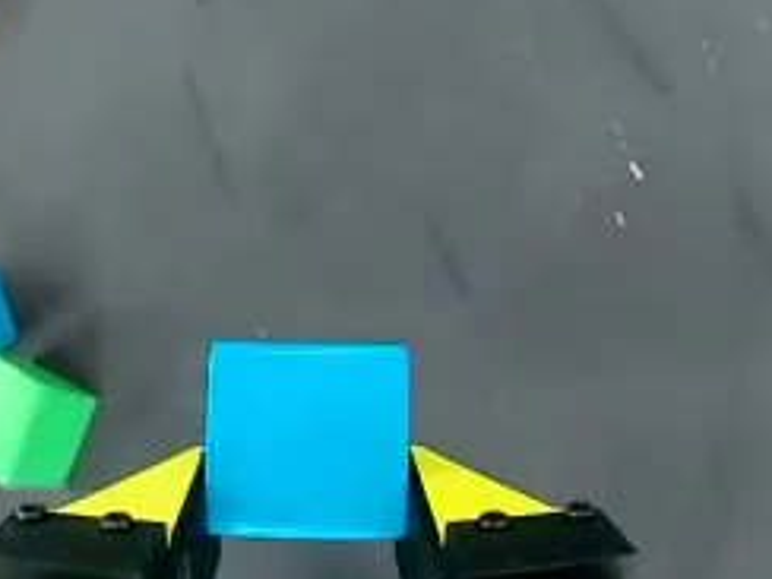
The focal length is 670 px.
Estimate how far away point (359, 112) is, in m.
0.20
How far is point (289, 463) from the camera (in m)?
0.09
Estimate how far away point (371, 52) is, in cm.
20.8
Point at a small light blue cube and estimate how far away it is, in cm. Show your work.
Pixel: (308, 441)
Edges: (207, 439), (409, 439)
Size in the image = 409 - 207 = 202 px
Actual size ≈ 3.0 cm
Depth = focal length * actual size / size in the image = 670 * 3.0 / 202 = 10.0 cm
